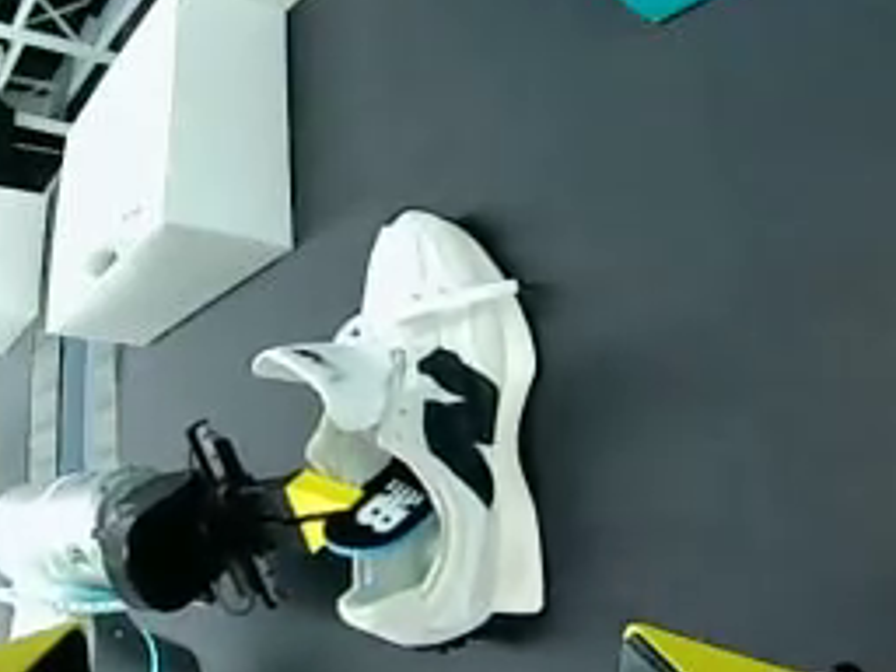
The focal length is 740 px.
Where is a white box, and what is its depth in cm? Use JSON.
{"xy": [176, 155], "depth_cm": 63.3}
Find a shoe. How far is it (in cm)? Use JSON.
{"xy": [425, 376], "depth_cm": 43.1}
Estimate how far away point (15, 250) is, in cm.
159.2
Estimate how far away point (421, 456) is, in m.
0.408
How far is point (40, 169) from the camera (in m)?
3.788
